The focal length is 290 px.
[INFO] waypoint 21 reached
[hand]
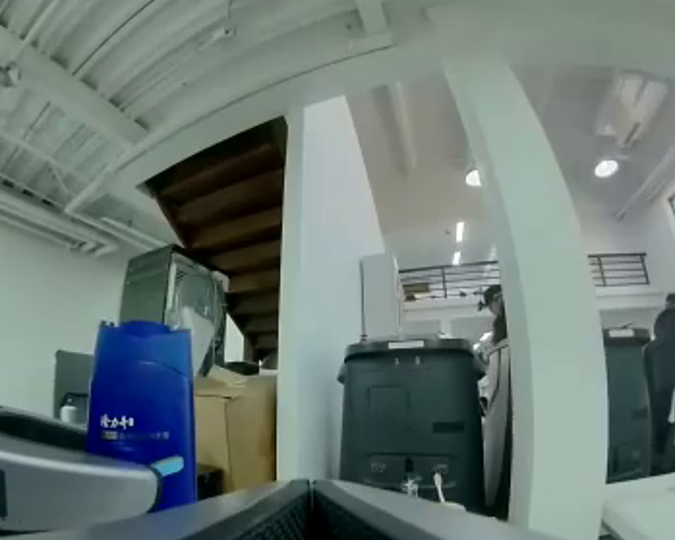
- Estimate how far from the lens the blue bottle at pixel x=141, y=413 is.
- 0.114m
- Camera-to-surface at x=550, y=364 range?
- 0.644m
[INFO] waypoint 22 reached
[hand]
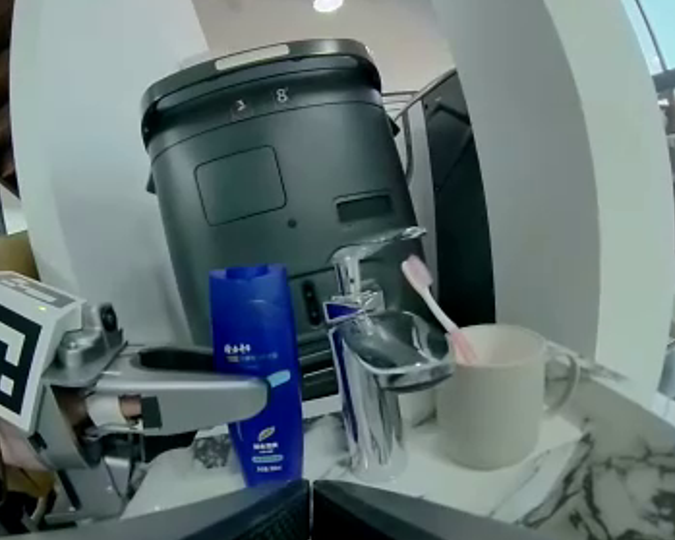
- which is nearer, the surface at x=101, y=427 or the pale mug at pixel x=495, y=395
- The surface at x=101, y=427
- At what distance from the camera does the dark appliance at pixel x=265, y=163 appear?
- 0.542m
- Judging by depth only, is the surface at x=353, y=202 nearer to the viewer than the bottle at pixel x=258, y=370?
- No
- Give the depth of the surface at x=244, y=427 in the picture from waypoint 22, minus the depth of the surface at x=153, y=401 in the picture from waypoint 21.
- 0.040m
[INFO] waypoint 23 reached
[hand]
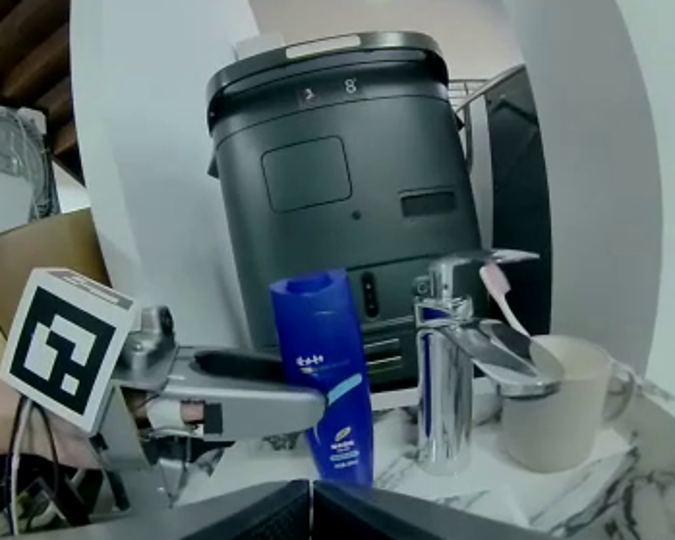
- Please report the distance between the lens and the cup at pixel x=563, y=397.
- 0.173m
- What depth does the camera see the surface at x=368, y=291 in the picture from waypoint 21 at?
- 2.306m
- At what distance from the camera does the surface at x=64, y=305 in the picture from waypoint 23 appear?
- 0.110m
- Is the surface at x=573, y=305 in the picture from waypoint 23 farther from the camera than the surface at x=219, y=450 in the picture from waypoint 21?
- No
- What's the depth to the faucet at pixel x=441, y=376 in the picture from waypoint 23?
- 0.204m
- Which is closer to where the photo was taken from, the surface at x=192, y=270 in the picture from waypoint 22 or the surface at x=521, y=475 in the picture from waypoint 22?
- The surface at x=521, y=475 in the picture from waypoint 22
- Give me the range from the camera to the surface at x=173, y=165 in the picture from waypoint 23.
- 0.686m
